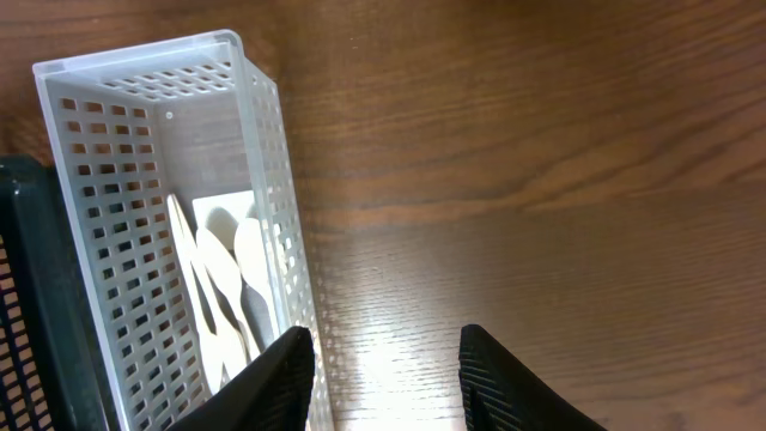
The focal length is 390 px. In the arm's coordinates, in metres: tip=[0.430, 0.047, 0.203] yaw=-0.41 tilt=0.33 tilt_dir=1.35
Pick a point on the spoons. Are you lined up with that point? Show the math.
Spoons: at (228, 287)
Going straight down, the gripper lands at: (398, 228)
Gap right in the image ≈ -0.137 m
Gap up in the image ≈ -0.049 m
Image right, in the arm's axes = (cos(yaw), sin(yaw)) = (cos(-0.41), sin(-0.41)) = (0.917, -0.399)
Image up, in the arm's axes = (-sin(yaw), cos(yaw)) = (0.399, 0.917)
Move = gap right * image right + gap up * image up = -0.137 * (0.917, -0.399) + (-0.049) * (0.399, 0.917) = (-0.145, 0.010) m
New position = tip + move = (0.430, 0.047) + (-0.145, 0.010) = (0.285, 0.057) m
Length of the move = sqrt((-0.145)^2 + 0.010^2) = 0.145 m
Lined up (within 0.02 m)? 0.145 >= 0.02, so no
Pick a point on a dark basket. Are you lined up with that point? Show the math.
Dark basket: at (24, 298)
Going straight down, the gripper lands at: (398, 228)
Gap right in the image ≈ -0.306 m
Gap up in the image ≈ -0.060 m
Image right, in the arm's axes = (cos(yaw), sin(yaw)) = (cos(-0.41), sin(-0.41)) = (0.917, -0.399)
Image up, in the arm's axes = (-sin(yaw), cos(yaw)) = (0.399, 0.917)
Move = gap right * image right + gap up * image up = -0.306 * (0.917, -0.399) + (-0.060) * (0.399, 0.917) = (-0.305, 0.067) m
New position = tip + move = (0.430, 0.047) + (-0.305, 0.067) = (0.125, 0.114) m
Length of the move = sqrt((-0.305)^2 + 0.067^2) = 0.312 m
Lined up (within 0.02 m)? 0.312 >= 0.02, so no
